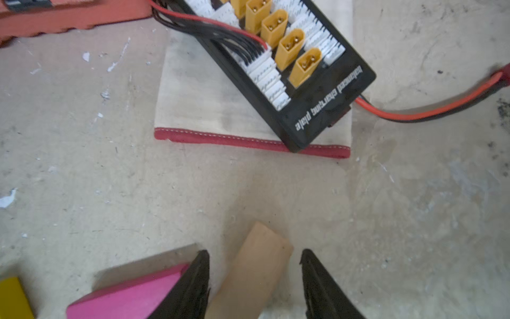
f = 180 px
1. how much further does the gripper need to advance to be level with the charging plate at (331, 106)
approximately 4.6cm
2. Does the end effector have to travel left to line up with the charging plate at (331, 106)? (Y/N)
N
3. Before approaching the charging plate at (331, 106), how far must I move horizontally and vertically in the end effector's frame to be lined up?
right: 4.7cm, up: 6.5cm
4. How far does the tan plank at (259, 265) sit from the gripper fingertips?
approximately 0.9cm
